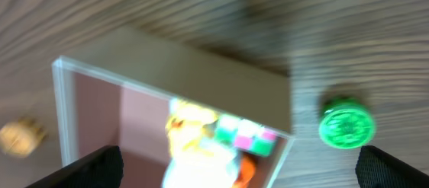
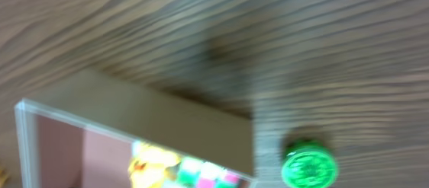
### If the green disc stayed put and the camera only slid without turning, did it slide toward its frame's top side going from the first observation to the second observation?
yes

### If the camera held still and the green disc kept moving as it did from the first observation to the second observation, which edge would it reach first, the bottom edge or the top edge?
the bottom edge

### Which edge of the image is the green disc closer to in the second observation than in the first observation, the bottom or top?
bottom

